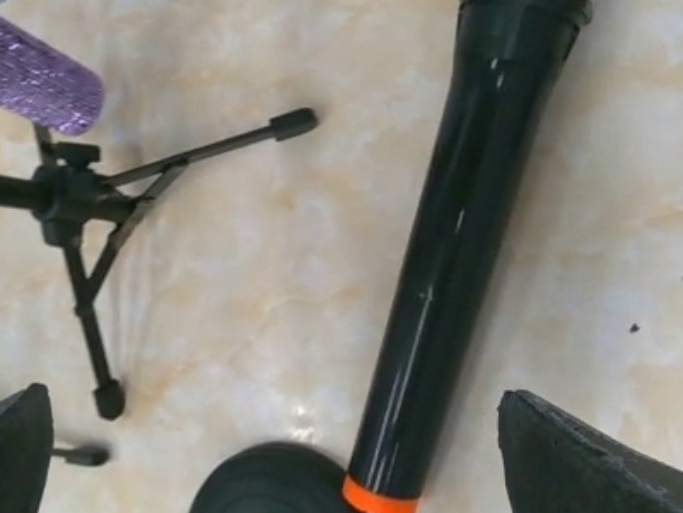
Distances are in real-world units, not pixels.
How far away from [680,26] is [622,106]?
0.113ft

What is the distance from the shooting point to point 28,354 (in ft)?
1.449

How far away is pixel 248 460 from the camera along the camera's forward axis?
0.349 meters

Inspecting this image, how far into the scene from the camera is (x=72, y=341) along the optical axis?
1.394ft

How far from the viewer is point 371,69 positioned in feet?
1.138

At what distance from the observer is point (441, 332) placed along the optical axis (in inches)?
11.56

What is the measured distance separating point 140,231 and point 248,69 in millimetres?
106

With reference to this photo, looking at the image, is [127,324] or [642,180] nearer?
[642,180]

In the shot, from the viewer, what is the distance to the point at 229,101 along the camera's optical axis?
1.256 feet

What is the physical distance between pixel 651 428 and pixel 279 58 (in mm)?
237

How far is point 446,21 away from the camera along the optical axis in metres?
0.332

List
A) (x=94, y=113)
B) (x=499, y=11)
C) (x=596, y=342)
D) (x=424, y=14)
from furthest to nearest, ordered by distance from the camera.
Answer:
(x=94, y=113), (x=424, y=14), (x=596, y=342), (x=499, y=11)

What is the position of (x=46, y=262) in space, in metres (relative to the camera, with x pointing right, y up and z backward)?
(-0.179, -0.004, -0.438)

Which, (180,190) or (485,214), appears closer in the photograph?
(485,214)

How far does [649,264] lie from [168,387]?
0.244 m

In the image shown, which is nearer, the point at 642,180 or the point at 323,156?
the point at 642,180

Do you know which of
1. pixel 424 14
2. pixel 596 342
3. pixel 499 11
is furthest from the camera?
pixel 424 14

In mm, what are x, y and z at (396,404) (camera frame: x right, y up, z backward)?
(22, -60, -298)

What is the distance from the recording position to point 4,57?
326mm

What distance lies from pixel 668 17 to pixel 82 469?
0.369 m

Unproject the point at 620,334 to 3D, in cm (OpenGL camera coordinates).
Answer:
(10.7, -3.0, -29.1)

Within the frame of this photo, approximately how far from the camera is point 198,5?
0.396 m

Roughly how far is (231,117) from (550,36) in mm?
170
